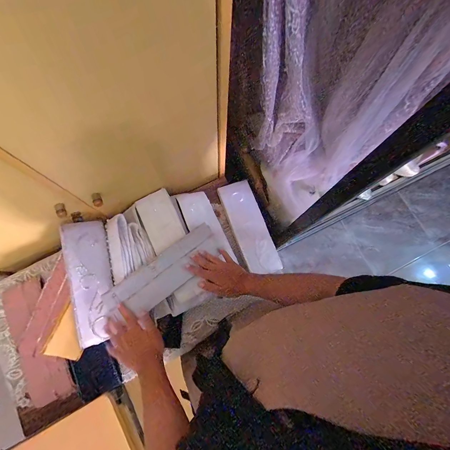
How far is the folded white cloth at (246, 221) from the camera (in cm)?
69.1
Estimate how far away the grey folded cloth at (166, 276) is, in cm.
59.9
